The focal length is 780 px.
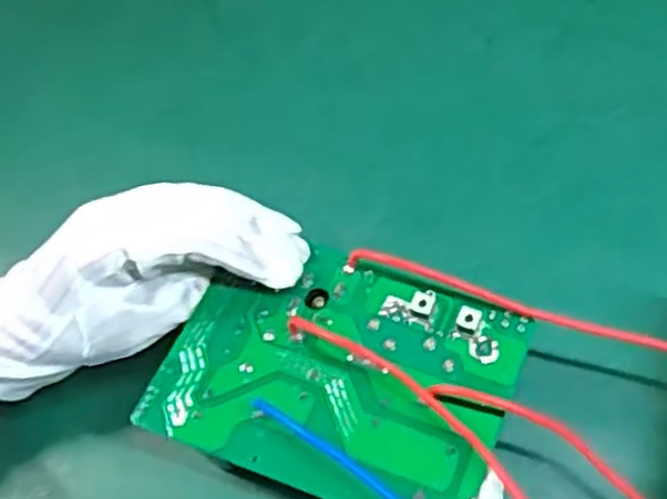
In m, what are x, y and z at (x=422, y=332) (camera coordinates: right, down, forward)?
(0.045, 0.040, 0.379)

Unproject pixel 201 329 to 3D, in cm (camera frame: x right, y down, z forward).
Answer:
(-6.0, 3.7, 40.0)

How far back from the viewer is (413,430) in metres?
0.360

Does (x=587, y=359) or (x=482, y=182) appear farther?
(x=482, y=182)

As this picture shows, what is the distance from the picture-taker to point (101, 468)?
431 millimetres

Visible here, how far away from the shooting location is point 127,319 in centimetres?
39.1

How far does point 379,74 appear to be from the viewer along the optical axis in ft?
1.736

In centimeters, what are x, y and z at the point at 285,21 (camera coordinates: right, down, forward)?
(-3.2, -16.2, 55.5)

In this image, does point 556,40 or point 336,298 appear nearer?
point 336,298

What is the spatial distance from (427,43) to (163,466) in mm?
308

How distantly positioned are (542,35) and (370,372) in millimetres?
276

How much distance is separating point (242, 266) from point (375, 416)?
0.306ft

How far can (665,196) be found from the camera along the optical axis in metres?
0.444

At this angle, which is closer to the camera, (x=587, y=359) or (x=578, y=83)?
(x=587, y=359)

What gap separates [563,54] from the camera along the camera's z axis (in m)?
0.504

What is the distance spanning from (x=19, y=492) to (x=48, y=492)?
0.044ft

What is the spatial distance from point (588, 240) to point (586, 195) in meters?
0.032

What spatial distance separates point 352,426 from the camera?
36.8cm

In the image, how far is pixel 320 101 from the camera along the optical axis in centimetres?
53.0

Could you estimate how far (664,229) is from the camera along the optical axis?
1.429ft
